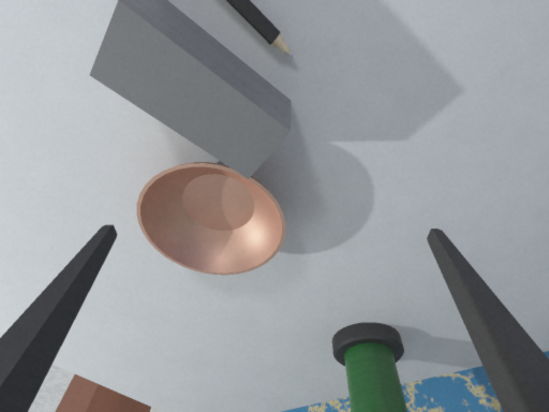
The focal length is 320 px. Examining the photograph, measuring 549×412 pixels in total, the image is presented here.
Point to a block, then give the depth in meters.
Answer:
[192,84], 0.172 meters

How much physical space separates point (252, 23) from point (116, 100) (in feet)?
0.381

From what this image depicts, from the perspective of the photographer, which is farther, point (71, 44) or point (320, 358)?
point (320, 358)

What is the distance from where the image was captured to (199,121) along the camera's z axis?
7.29 inches

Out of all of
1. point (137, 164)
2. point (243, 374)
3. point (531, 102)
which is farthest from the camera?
point (243, 374)

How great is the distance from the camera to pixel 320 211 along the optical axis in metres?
0.289

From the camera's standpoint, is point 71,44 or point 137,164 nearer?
point 71,44

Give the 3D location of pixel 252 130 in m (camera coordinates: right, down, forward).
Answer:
(-0.013, -0.045, 0.187)

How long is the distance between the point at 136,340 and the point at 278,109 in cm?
41.3

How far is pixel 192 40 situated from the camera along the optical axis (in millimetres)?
177

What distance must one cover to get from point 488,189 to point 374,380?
0.238 meters

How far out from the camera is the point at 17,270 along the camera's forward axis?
0.365 m

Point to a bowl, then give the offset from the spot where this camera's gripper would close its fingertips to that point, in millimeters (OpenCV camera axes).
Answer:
[210,218], offset (-59, 4, 205)

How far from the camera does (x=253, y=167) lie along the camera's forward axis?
0.203 metres

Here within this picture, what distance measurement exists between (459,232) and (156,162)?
0.922 ft

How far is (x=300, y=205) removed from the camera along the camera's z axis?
285 mm

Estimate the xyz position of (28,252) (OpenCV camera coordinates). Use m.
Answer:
(-0.268, 0.051, 0.344)

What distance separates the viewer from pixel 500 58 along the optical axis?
0.202 metres

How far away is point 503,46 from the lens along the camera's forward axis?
19.8 centimetres
